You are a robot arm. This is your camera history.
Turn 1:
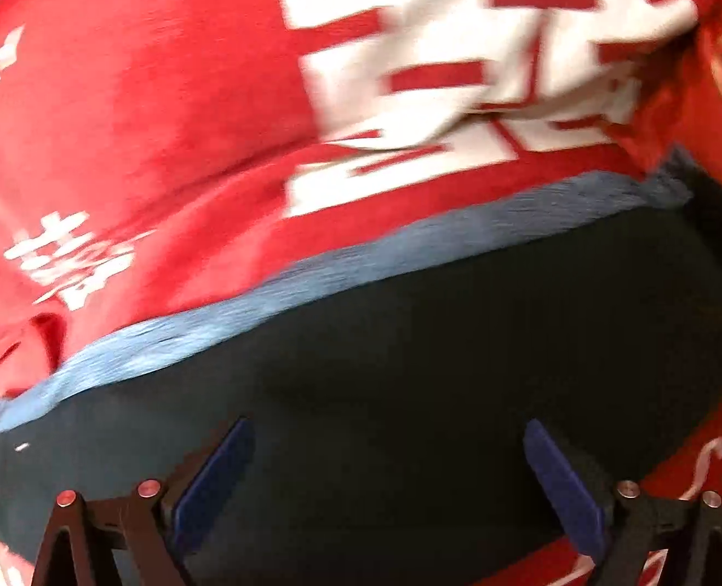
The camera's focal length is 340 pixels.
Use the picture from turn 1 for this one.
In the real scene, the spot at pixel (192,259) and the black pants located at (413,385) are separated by 16.7 cm, point to point.
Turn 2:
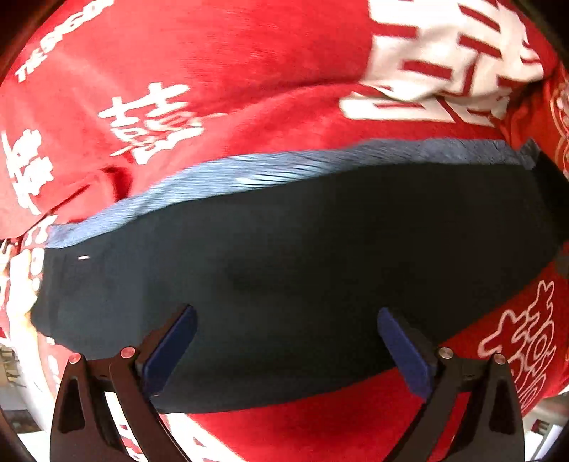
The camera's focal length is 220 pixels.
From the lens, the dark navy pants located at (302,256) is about 15.4 cm away.
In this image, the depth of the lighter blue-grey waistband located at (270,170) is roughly 18.7 cm.
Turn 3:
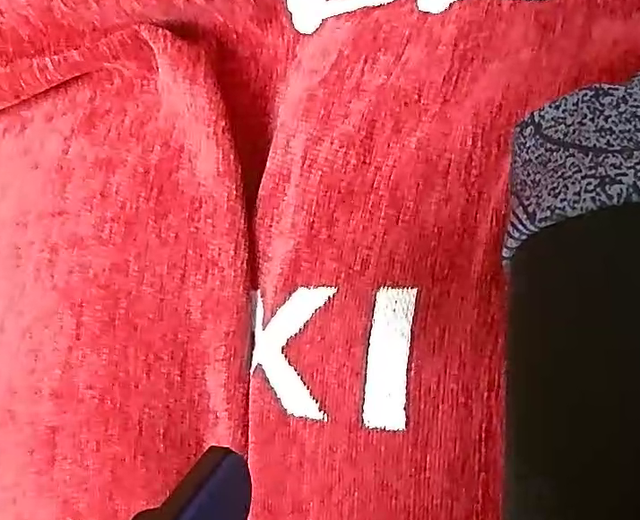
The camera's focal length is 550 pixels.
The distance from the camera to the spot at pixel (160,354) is 23.2 cm.
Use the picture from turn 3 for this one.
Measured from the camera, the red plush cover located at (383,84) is 22.6 cm away.
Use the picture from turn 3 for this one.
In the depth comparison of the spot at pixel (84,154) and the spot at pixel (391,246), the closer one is the spot at pixel (391,246).
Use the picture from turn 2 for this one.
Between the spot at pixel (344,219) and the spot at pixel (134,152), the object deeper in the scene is the spot at pixel (134,152).
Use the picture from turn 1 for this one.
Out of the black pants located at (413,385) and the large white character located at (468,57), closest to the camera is the black pants.
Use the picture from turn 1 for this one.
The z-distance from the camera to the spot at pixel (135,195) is 19.1 cm.
